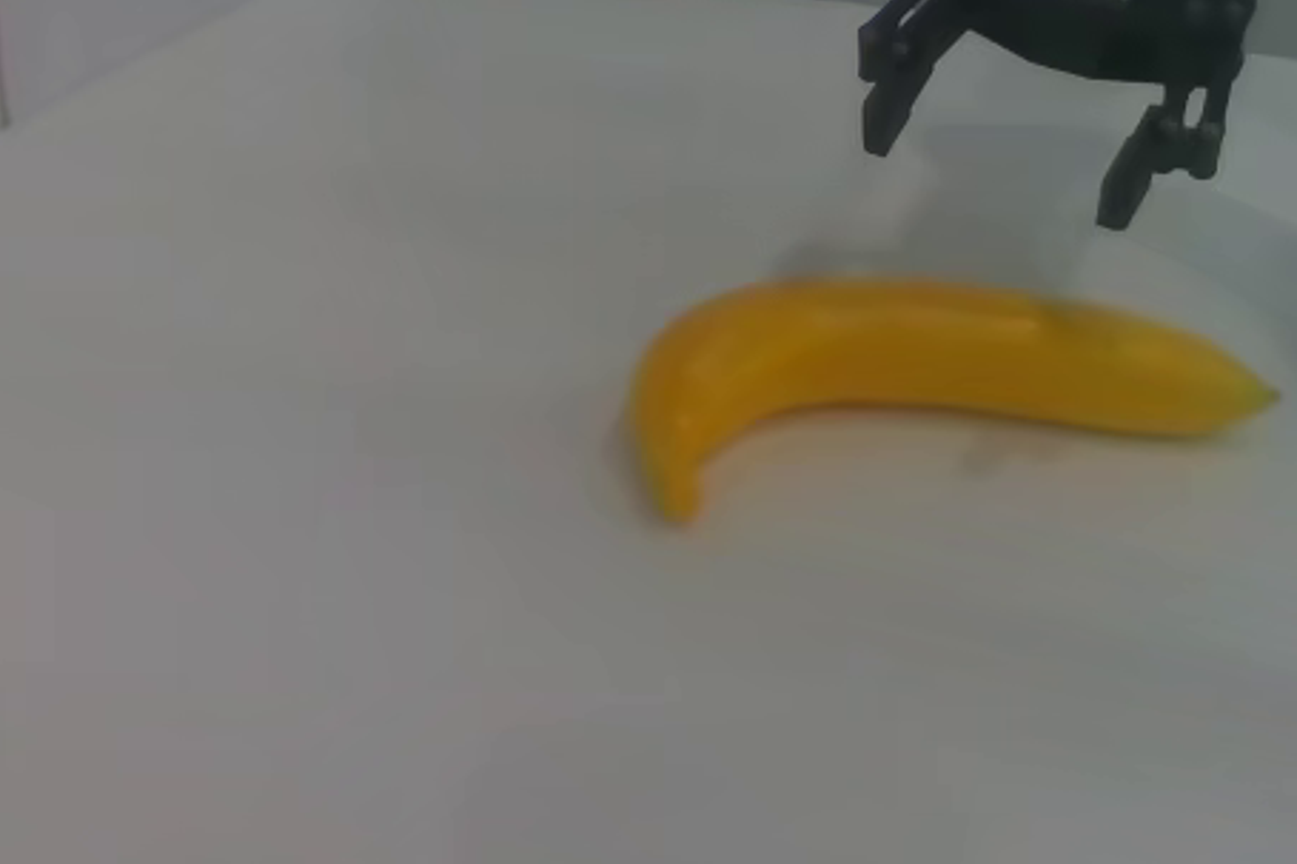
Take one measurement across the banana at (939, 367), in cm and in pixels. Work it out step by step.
Actual size ≈ 15.7 cm
Edges: (630, 420), (1173, 328)
Size in pixels = √((1173 − 630)² + (420 − 328)²) = 551 px
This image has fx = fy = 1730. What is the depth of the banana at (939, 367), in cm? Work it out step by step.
Depth = focal length × actual size / size in pixels = 1730 × 15.7 / 551 = 49.3 cm
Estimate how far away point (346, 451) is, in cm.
47.7
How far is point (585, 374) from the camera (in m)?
0.518
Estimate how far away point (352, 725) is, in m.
0.377
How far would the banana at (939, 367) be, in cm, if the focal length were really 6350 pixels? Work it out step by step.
Depth = focal length × actual size / size in pixels = 6350 × 15.7 / 551 = 180.9 cm
